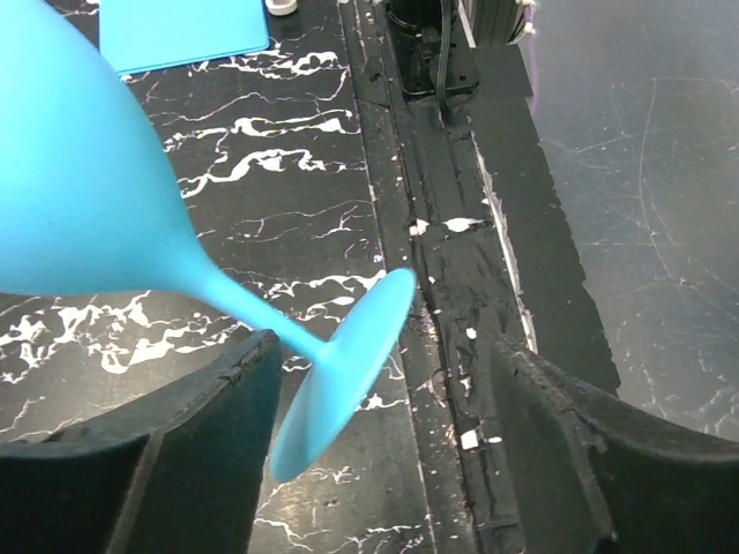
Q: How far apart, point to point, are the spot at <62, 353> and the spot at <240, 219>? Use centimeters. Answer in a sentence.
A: They're about 16.3 cm apart.
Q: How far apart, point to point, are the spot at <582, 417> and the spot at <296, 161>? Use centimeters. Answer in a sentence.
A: They're about 38.1 cm apart.
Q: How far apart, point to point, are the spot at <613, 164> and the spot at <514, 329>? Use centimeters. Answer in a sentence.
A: They're about 17.3 cm apart.
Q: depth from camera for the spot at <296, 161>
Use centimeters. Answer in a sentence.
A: The depth is 42.9 cm.
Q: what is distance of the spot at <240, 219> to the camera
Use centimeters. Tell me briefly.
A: Approximately 41.0 cm.
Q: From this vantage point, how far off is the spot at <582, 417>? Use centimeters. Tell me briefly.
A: 8.2 cm.
